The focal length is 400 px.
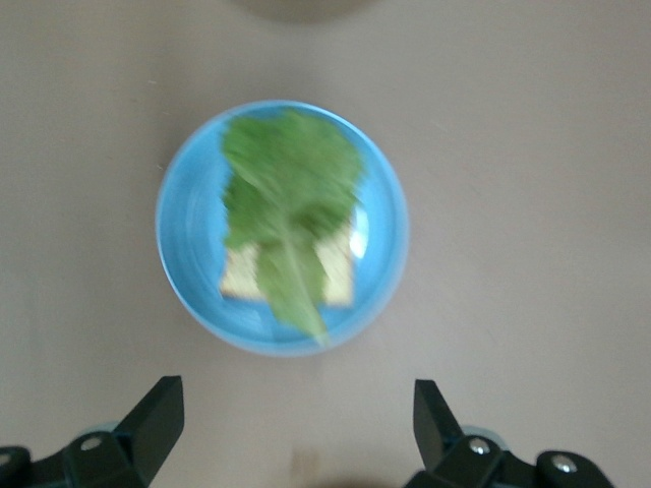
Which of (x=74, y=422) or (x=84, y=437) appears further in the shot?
(x=74, y=422)

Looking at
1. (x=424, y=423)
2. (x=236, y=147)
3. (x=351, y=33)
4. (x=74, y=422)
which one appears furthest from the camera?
(x=74, y=422)

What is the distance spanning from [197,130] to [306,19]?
0.133 meters

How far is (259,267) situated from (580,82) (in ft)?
1.029

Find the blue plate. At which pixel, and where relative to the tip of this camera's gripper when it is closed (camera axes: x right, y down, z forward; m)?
[183,224], offset (-0.109, -0.077, 0.162)

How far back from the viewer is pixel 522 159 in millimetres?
337

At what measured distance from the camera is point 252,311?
1.091 ft

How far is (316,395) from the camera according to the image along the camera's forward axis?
35.0 centimetres

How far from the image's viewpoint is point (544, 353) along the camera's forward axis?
0.346 m

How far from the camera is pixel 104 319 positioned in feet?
1.148

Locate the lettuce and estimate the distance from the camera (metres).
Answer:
(289,183), 0.302 metres

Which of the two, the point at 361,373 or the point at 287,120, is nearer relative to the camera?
the point at 287,120

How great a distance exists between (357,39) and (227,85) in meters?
0.118

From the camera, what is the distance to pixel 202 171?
321 millimetres

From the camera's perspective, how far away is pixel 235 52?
1.101 feet

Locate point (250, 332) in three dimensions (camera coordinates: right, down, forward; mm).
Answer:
(-65, 74, 331)

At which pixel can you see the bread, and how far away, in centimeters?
(335, 283), 32.4 centimeters

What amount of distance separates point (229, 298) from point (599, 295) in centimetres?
32.2

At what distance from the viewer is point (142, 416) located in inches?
4.67

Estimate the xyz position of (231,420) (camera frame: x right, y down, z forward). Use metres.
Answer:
(-0.087, 0.157, 0.352)
